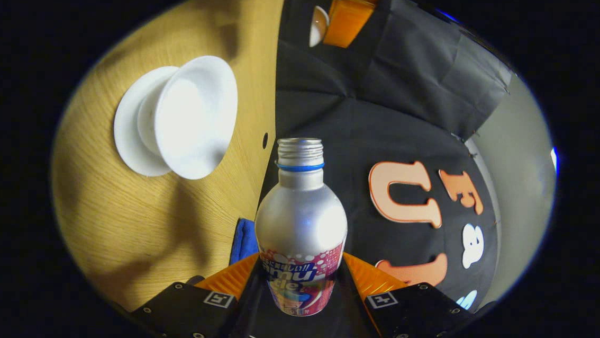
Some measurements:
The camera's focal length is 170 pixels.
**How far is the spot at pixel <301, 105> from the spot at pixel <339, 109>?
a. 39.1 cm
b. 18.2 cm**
b

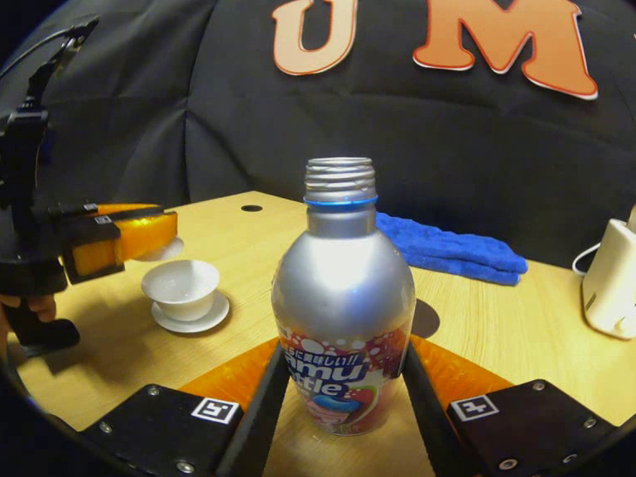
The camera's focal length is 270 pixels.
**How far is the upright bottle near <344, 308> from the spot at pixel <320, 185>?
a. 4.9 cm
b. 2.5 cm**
a

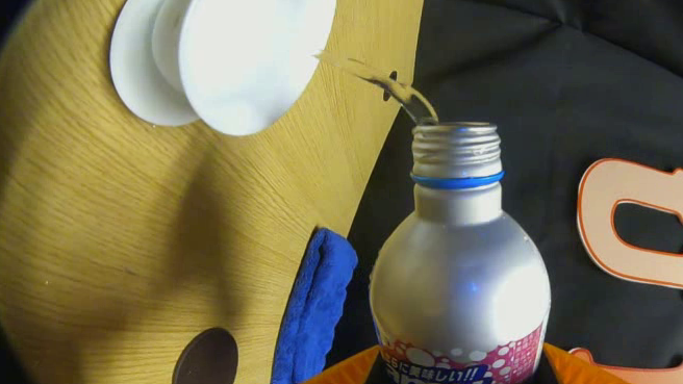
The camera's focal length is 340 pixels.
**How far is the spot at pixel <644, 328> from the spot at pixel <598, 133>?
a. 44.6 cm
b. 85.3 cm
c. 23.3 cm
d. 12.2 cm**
a

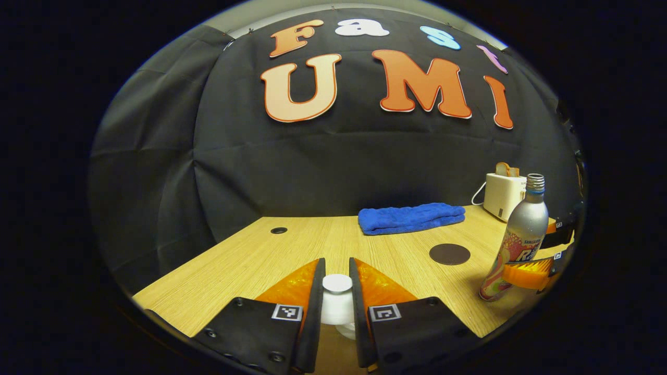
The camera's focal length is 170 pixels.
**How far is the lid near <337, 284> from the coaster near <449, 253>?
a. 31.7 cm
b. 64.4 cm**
a

